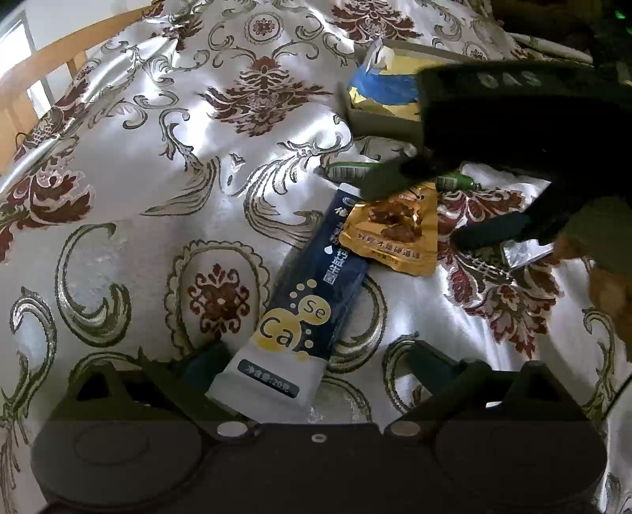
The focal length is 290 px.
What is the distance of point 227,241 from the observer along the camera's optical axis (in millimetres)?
168

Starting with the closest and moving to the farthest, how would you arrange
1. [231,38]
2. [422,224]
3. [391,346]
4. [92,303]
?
[92,303], [391,346], [422,224], [231,38]

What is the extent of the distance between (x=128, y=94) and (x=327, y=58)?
28.1 cm

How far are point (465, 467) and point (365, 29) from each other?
56.3 cm

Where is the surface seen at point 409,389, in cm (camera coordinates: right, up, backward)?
(4.6, -6.0, -14.0)

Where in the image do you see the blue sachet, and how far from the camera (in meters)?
[312,293], 0.152 meters

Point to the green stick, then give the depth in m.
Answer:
(348,171), 0.235 m

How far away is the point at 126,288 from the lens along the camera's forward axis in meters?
0.12

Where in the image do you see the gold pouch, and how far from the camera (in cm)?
(399, 233), 18.9 cm

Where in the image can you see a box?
[375, 119]

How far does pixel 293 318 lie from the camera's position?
141 millimetres

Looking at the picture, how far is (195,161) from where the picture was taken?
0.729 ft

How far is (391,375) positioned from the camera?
0.465 feet

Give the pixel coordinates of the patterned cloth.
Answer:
[158,198]

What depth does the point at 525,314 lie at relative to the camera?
171 mm

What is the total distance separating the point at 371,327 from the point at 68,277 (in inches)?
6.16

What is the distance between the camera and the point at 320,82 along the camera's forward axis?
33.7cm

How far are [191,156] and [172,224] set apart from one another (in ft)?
0.37

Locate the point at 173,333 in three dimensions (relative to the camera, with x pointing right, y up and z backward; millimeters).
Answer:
(-71, -29, -129)

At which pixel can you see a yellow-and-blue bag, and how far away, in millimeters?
(379,85), 324 millimeters

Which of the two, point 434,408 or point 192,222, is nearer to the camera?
point 434,408

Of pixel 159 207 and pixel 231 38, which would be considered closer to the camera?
pixel 159 207

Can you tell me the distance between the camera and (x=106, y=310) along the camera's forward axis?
0.11 meters
